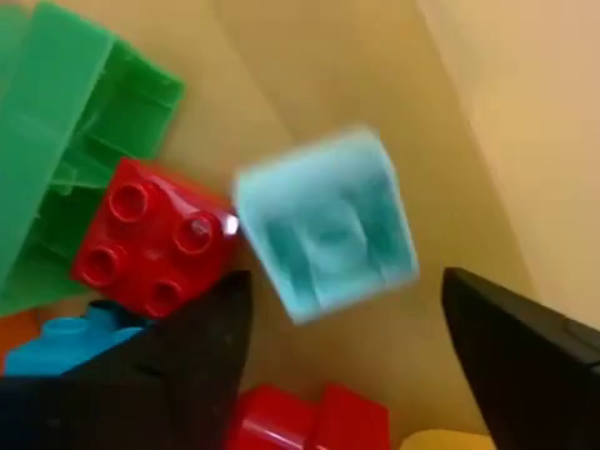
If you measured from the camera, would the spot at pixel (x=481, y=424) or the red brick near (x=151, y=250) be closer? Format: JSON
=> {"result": "red brick near (x=151, y=250)"}
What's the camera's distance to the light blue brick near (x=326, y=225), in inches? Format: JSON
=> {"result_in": 3.5}
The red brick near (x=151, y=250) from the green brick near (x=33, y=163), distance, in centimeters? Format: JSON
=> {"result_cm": 2.9}
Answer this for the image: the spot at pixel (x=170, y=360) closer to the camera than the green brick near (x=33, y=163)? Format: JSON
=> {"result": true}
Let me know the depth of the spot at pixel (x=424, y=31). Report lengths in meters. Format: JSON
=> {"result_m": 0.110}
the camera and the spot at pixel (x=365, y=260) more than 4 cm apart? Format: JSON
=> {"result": true}
